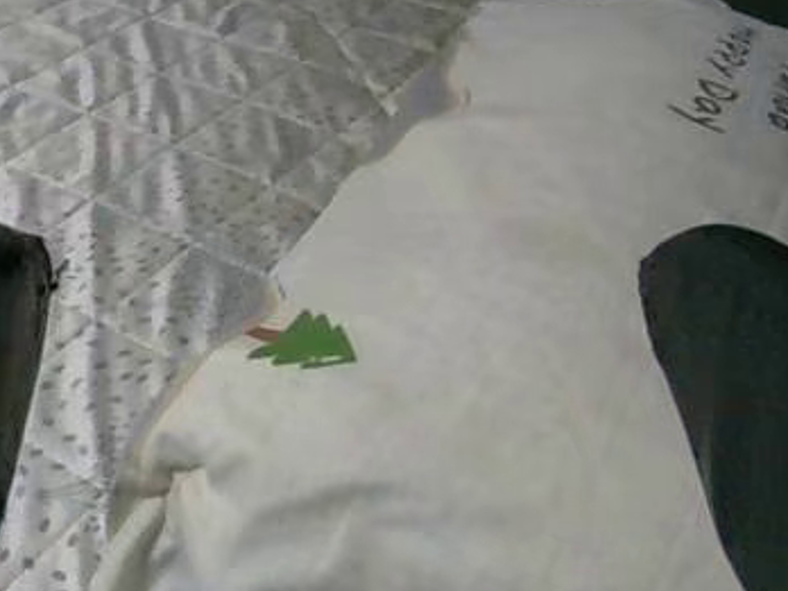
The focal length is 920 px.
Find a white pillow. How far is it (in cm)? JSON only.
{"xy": [571, 386], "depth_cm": 37.5}
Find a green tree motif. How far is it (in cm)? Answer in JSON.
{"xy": [306, 338], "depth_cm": 41.5}
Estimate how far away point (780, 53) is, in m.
0.582
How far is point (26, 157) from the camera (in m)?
0.748
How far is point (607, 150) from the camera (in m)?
0.476
